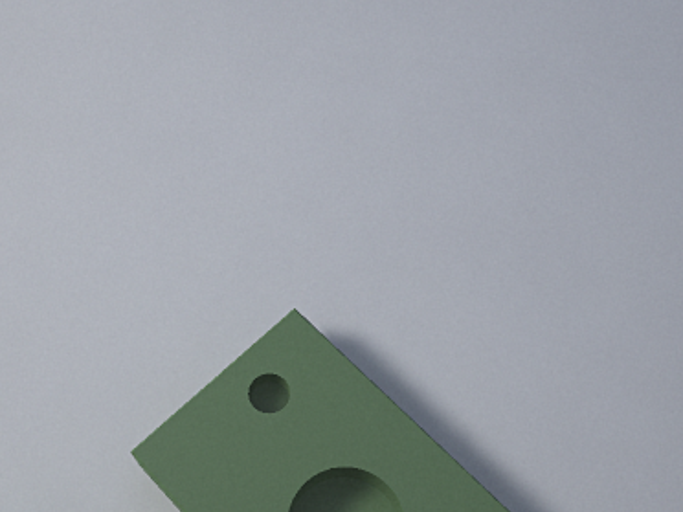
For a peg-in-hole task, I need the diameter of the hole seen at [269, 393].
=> 9 mm
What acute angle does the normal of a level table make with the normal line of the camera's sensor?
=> 28 degrees
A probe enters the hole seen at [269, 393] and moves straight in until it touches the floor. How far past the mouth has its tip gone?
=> 5 mm
